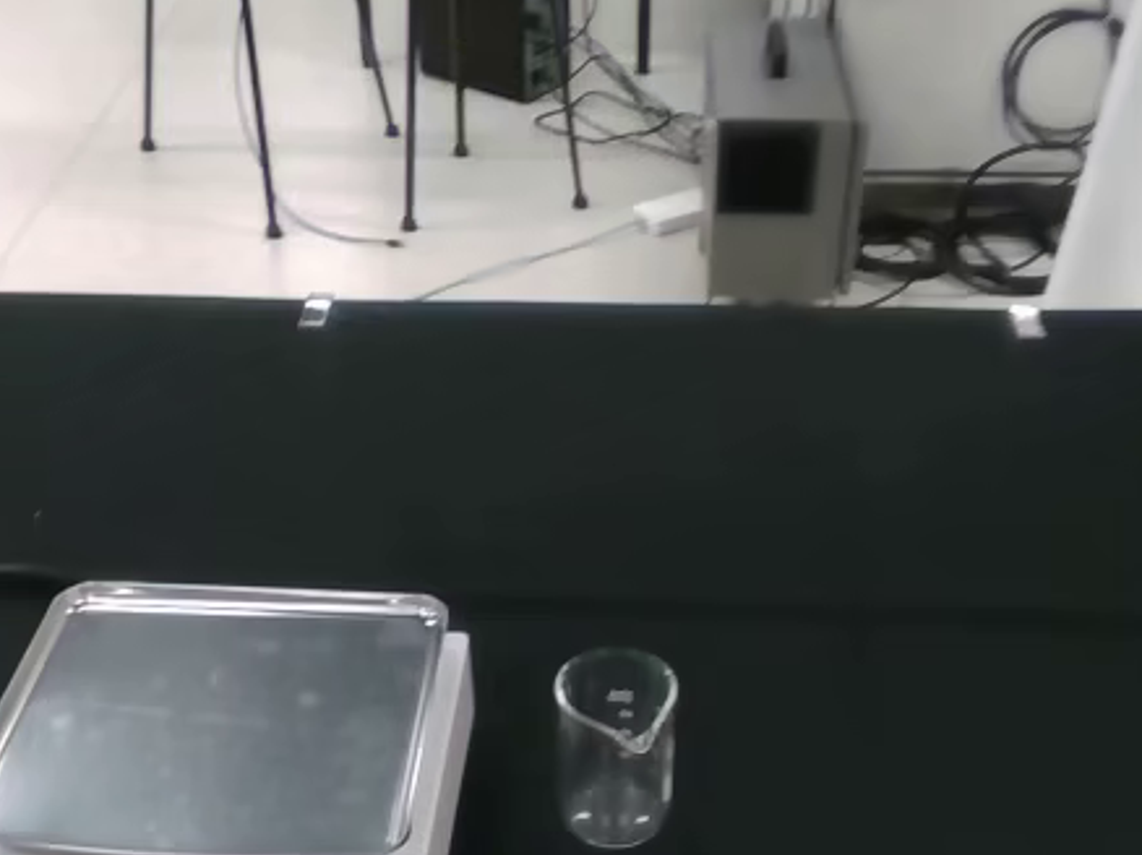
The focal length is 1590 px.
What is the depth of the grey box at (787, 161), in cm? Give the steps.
Physical size ~ 23.4 cm
Edges: (702, 161), (864, 161)
Apparent size = 864 - 702 = 162 px
Distance = focal length * physical size / apparent size = 1590 * 23.4 / 162 = 229.7 cm
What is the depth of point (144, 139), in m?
3.108
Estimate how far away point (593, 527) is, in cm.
91.1
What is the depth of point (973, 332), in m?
1.101
